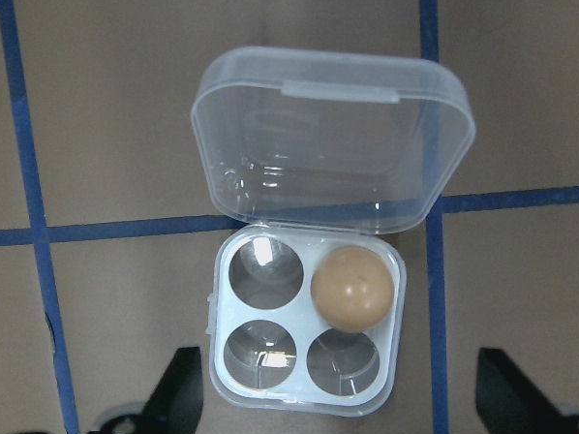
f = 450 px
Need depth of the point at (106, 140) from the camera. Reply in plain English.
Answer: The depth is 10.4 in.
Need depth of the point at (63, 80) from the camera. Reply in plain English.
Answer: The depth is 10.3 in.
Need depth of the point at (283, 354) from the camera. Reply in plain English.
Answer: The depth is 10.3 in.
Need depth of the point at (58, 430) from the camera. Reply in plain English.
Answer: The depth is 11.6 in.
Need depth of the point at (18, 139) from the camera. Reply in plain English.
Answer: The depth is 10.5 in.
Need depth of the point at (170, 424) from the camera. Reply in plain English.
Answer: The depth is 4.3 in.
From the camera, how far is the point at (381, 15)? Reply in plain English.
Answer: Around 9.8 in.
